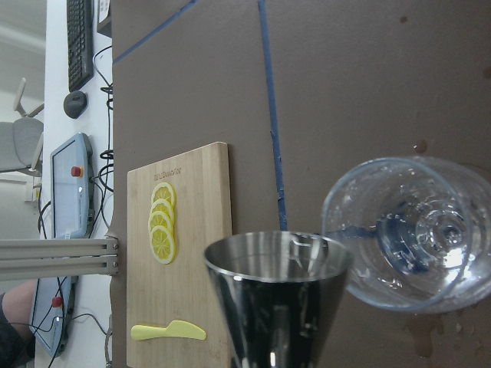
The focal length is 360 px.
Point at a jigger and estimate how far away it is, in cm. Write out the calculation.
Location: (265, 316)
Opposite edges: (219, 299), (340, 299)
Size in the image = 340 - 219 = 121 px
Physical size ~ 5.7 cm
Depth = focal length * physical size / size in the image = 360 * 5.7 / 121 = 17.0 cm
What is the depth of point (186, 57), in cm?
58.2
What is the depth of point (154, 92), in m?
0.637
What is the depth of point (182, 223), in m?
0.525
